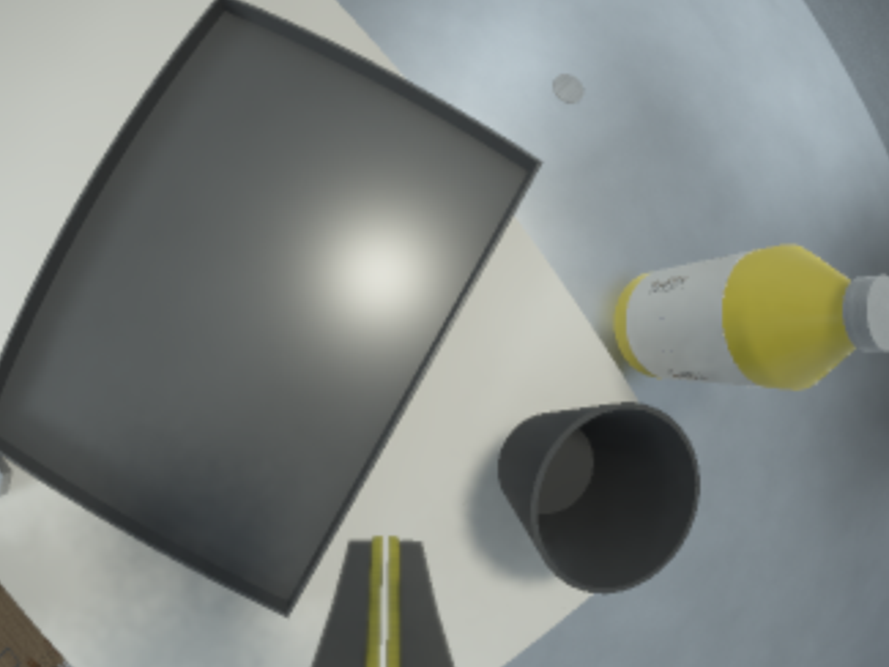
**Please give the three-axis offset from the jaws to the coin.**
Right 4.4 in, up 4.3 in, forward 12.1 in

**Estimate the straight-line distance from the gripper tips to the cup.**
10.7 in

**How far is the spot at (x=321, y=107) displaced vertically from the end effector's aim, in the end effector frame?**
Up 3.5 in

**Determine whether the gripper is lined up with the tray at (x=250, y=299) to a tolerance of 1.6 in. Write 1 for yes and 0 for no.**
0

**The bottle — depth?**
8.5 in

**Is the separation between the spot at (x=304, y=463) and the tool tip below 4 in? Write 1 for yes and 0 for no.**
0

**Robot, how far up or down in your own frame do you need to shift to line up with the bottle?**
Up 0.2 in

